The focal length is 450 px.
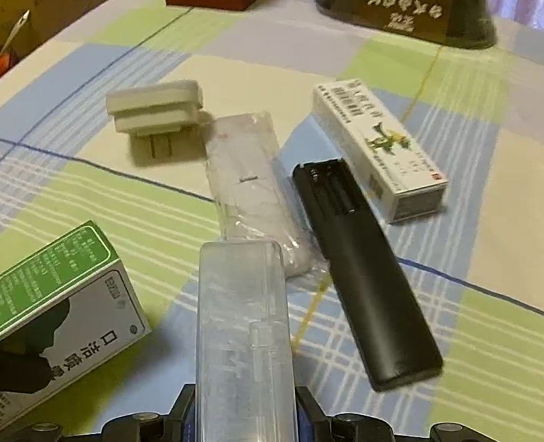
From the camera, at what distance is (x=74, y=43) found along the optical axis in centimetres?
47.4

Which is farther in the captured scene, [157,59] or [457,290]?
[157,59]

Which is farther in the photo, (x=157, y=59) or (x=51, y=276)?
(x=157, y=59)

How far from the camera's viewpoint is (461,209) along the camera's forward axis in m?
0.28

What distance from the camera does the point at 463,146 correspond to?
0.33 meters

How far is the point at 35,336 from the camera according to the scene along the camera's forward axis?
0.530 ft

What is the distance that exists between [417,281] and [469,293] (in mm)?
31

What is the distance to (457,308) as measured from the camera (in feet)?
0.77

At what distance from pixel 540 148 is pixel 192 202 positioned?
0.916ft

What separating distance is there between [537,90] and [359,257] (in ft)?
1.01

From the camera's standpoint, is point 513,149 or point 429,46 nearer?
point 513,149

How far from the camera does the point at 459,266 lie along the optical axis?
0.25 metres

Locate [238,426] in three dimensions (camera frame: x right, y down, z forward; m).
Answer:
(-0.008, 0.053, 0.111)

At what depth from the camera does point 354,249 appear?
24.9 centimetres

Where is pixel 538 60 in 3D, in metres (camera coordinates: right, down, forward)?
(0.300, -0.192, 0.437)

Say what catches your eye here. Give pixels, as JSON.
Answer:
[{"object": "clear plastic case", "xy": [243, 347]}]

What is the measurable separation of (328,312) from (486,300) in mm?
92

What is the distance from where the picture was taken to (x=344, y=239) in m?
0.25
